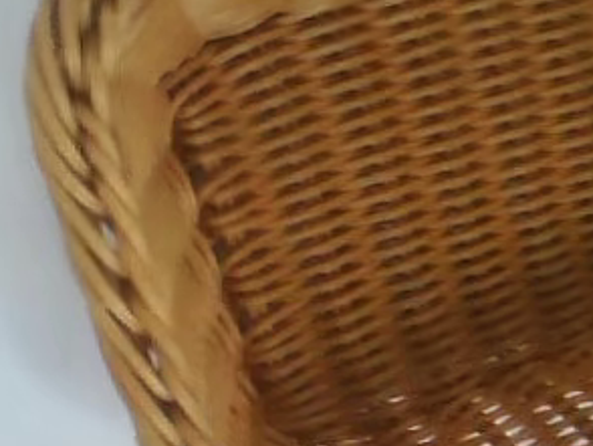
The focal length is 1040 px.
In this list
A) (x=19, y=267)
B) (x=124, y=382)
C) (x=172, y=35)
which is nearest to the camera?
(x=124, y=382)

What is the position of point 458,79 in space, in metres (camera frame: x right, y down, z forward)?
(0.044, -0.039, 0.285)

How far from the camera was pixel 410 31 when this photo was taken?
27.7cm

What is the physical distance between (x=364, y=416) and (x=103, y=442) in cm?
7.3

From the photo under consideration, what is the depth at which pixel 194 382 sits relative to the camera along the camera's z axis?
0.20 m

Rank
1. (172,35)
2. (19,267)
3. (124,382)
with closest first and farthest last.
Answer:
(124,382)
(172,35)
(19,267)

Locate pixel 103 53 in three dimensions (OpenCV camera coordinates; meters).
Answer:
(-0.032, -0.028, 0.174)

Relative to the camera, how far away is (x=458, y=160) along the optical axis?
0.29 metres

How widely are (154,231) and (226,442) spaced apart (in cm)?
4.8

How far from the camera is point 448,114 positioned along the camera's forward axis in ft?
0.94

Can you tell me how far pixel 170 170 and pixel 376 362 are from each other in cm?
8.3

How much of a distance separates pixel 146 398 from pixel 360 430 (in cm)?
11.7

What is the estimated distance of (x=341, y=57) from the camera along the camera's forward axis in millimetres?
273

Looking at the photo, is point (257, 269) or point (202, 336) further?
point (257, 269)

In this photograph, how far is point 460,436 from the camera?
0.29m

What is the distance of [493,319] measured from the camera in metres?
0.30

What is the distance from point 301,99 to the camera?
0.895 ft

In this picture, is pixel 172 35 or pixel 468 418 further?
pixel 468 418

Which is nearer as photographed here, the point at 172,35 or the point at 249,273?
the point at 172,35

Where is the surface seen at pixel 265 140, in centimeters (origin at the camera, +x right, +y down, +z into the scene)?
(-0.8, -2.2, 27.2)

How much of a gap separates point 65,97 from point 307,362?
134 millimetres

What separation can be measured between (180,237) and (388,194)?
6.6 centimetres

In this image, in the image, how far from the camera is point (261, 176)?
0.27m
